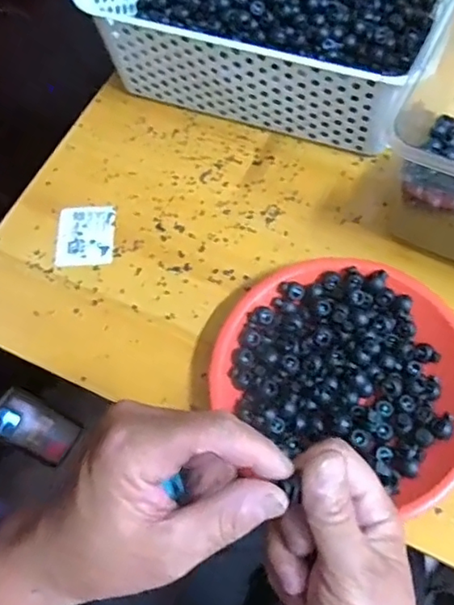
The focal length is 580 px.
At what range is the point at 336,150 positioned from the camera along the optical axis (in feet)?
1.76

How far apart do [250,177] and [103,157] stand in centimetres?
14.4

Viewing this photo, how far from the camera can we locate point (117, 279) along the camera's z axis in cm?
49.9

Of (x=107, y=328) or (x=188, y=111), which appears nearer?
(x=107, y=328)

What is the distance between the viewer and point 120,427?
270 millimetres

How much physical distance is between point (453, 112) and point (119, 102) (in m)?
0.33

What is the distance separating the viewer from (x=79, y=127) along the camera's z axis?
22.44 inches

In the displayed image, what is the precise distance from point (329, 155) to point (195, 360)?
0.767 feet

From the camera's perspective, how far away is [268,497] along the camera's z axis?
0.892 ft

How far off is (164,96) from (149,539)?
1.383 feet

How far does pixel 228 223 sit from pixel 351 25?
0.20 metres

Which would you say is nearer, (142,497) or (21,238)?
(142,497)

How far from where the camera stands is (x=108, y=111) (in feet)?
1.89

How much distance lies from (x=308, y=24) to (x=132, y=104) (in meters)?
0.19

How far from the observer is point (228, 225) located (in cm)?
51.3

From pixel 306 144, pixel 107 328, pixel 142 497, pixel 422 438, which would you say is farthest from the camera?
pixel 306 144

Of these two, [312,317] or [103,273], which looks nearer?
[312,317]

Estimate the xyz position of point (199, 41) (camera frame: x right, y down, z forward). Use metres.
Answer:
(-0.022, -0.215, 0.466)

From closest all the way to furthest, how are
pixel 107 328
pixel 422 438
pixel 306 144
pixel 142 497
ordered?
pixel 142 497
pixel 422 438
pixel 107 328
pixel 306 144

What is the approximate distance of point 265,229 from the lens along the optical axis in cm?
50.8

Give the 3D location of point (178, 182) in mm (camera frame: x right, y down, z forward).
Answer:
(-45, -112, 533)

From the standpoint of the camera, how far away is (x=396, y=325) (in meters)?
0.44

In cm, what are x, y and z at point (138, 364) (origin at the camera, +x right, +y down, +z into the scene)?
(-7.0, 4.9, 46.4)
